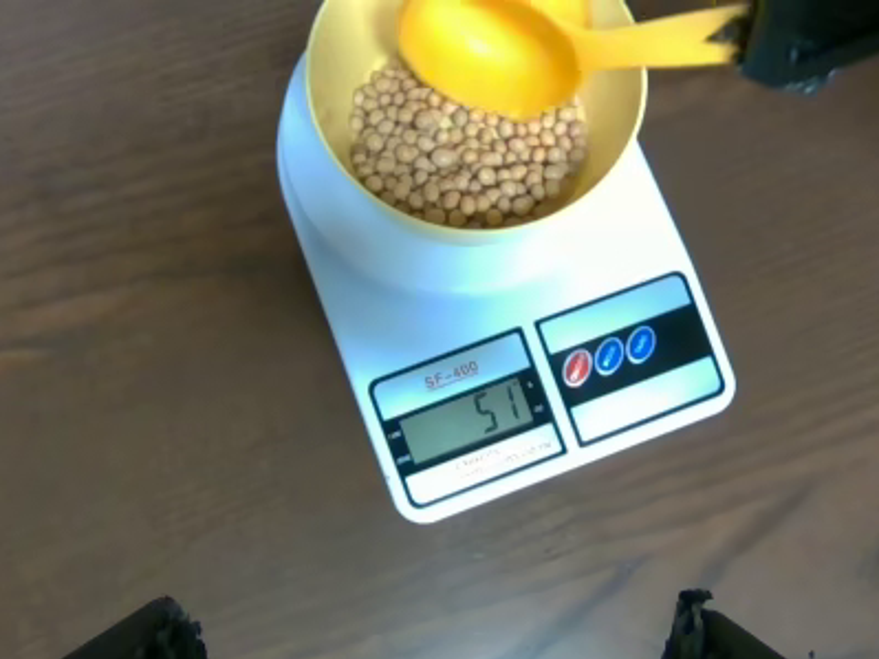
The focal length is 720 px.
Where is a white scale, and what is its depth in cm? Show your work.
Location: (534, 355)
Opposite edges: (324, 306), (656, 187)
Apparent size = √((656 - 324)² + (306 - 187)²) = 353 px
Real size ≈ 14.9 cm
Distance from the camera = focal length × real size / apparent size = 720 × 14.9 / 353 = 30.4 cm
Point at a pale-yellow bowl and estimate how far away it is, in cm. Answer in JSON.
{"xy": [353, 31], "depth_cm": 26.0}
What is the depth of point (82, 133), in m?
0.328
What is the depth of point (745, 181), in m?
0.331
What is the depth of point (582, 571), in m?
0.300
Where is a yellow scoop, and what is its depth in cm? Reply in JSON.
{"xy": [505, 56], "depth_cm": 25.1}
